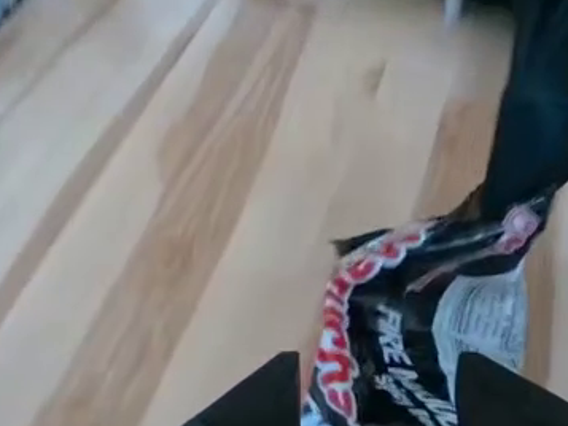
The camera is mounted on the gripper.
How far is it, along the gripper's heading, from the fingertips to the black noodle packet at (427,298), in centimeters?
5.3
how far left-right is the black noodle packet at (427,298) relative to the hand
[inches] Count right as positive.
0.8
